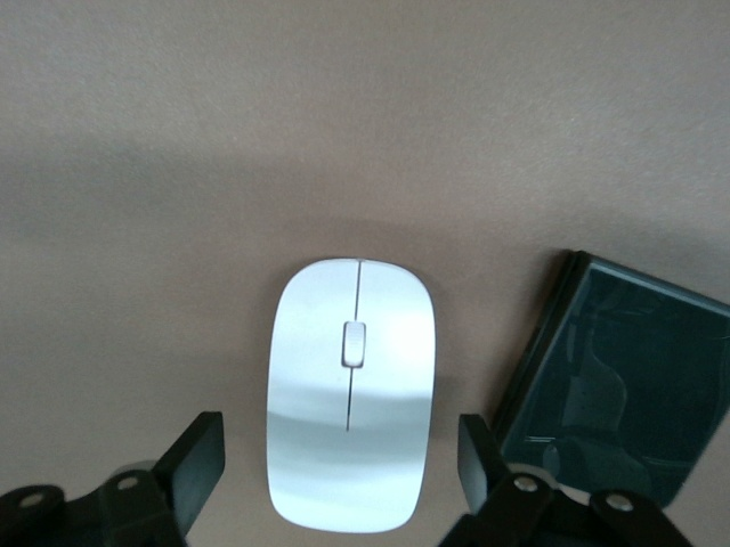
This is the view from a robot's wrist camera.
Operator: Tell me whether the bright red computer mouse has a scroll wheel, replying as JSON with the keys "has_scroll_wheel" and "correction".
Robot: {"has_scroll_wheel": true, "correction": "The mouse is white, not bright red."}
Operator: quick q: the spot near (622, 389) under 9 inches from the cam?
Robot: Yes.
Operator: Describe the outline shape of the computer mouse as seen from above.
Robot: Rounded oblong
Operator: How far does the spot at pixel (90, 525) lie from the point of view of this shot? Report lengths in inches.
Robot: About 4.0 inches.
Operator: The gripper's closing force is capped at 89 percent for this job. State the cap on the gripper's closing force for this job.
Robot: 89 percent
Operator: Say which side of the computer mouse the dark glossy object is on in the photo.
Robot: To its right
